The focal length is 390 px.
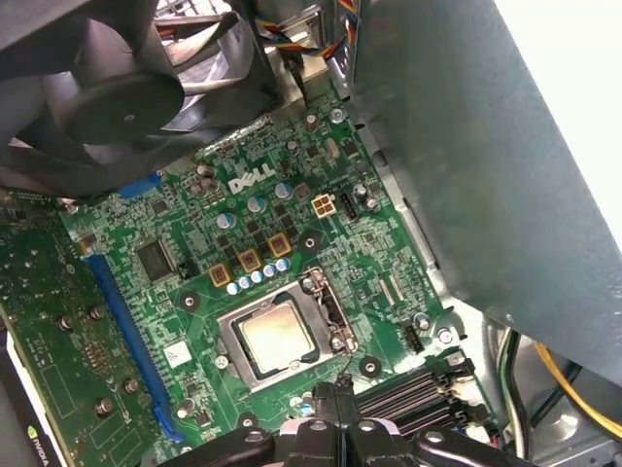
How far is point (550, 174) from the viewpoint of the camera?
0.076m

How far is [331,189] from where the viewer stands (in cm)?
21.1

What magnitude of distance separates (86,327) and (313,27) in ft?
0.584

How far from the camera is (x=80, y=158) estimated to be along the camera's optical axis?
0.140 meters

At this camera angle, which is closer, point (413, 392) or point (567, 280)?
point (567, 280)

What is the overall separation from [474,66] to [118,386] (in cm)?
19.7

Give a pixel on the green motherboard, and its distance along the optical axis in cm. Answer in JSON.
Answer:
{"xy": [292, 225], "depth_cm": 21.2}

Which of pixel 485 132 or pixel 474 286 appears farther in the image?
pixel 474 286

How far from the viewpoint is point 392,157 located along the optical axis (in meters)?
0.199

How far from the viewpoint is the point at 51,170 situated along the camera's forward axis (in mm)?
136

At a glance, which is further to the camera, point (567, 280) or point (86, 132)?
point (86, 132)

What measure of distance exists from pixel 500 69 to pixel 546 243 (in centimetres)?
4.1

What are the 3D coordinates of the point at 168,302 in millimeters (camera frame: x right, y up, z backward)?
(-80, -36, -218)

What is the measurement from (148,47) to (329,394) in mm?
123

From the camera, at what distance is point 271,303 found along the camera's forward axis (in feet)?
0.683

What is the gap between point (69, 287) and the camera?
7.29 inches

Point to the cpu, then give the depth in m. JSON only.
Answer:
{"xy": [276, 336], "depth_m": 0.208}

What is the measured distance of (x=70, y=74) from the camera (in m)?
0.099

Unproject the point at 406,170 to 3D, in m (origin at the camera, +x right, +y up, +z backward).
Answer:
(0.046, 0.033, -0.184)

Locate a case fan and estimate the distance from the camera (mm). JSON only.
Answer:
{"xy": [117, 96], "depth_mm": 106}
